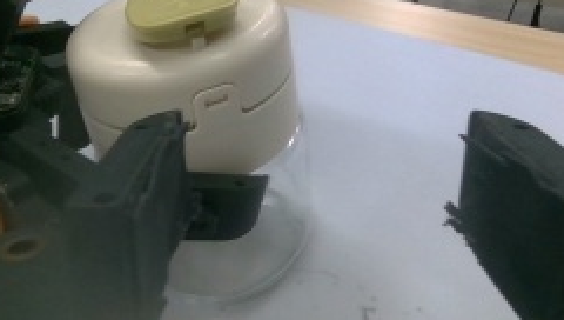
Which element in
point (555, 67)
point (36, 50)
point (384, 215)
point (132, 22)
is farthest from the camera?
point (555, 67)

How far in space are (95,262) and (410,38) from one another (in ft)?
1.151

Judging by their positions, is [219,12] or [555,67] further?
[555,67]

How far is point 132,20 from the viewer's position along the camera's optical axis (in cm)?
14.9

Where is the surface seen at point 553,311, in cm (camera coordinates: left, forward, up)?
(-4.0, 7.7, -2.2)

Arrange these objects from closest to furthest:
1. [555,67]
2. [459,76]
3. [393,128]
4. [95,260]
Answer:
1. [95,260]
2. [393,128]
3. [459,76]
4. [555,67]

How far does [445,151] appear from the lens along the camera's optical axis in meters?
0.282

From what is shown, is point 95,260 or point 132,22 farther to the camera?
point 132,22

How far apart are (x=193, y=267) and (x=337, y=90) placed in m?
0.172

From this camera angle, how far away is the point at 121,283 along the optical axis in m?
0.073

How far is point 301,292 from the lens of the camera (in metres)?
0.222

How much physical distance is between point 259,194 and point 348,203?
10.3cm

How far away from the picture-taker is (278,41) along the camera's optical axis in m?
0.166

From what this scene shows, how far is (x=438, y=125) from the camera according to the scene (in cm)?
29.9

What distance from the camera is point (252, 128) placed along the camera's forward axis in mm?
167

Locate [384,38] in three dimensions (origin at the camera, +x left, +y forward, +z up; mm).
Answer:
(-78, 386, 93)

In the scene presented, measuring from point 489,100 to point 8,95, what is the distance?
0.266 metres

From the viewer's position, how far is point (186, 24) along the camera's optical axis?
0.487 feet

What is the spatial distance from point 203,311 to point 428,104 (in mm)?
185

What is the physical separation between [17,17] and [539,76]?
30.7 centimetres

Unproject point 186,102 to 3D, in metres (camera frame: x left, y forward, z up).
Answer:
(0.029, 0.153, 0.018)

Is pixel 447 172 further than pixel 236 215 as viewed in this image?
Yes

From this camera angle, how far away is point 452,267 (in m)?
0.225
